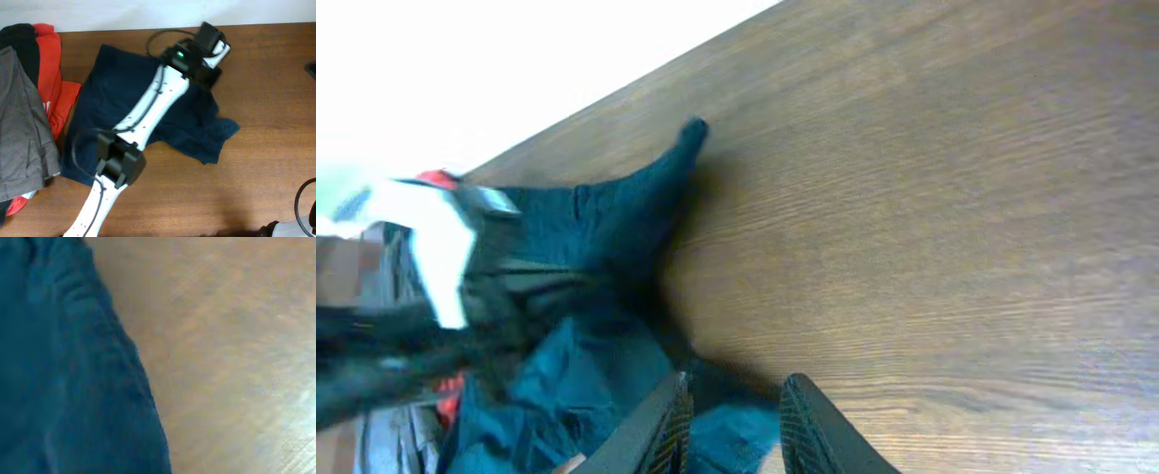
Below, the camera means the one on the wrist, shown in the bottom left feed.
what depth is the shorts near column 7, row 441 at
22.9 centimeters
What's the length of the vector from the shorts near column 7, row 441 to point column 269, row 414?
16.4 centimeters
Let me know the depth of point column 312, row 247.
25.6 centimeters
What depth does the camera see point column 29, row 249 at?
24.5 centimeters
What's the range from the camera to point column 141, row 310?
24.9 centimeters
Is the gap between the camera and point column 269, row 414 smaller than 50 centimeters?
yep
